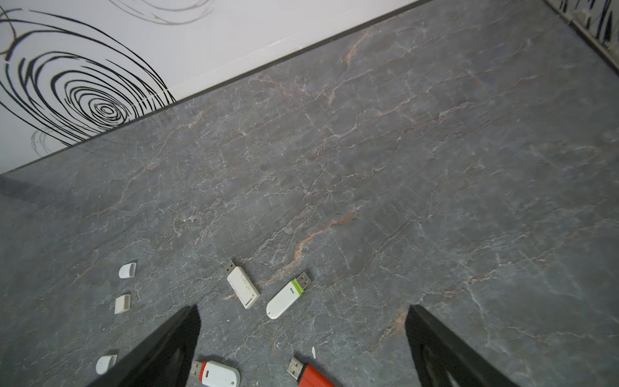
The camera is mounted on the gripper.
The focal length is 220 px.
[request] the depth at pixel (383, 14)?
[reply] 0.360 meters
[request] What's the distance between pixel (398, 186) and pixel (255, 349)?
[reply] 0.217 meters
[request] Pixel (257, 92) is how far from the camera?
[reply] 0.356 meters
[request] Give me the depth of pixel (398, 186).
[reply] 0.234 meters
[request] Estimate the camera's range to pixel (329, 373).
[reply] 0.193 meters
